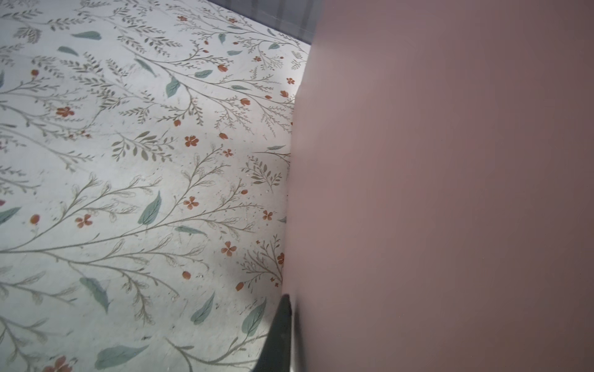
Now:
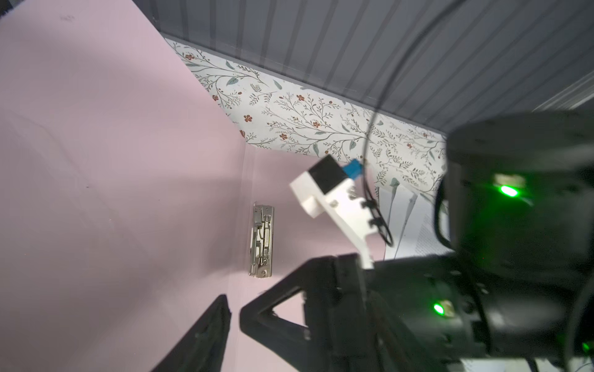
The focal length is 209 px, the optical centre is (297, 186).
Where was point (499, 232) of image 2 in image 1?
moved
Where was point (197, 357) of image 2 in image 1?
on the gripper
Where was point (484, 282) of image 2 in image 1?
out of view
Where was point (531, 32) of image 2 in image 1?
out of view
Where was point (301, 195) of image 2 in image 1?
moved
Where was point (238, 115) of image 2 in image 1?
[281, 77]
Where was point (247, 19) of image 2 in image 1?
out of view
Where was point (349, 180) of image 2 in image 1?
moved
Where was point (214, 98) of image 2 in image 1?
[257, 59]
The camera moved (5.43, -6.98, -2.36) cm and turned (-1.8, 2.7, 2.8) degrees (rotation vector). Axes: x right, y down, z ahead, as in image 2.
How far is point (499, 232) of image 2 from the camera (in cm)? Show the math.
Same point in image 1: it moved, so can't triangulate
Estimated depth ≈ 9.2 cm
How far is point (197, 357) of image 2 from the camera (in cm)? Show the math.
Same point in image 1: it moves with the camera, so can't triangulate
Estimated depth ≈ 6.5 cm
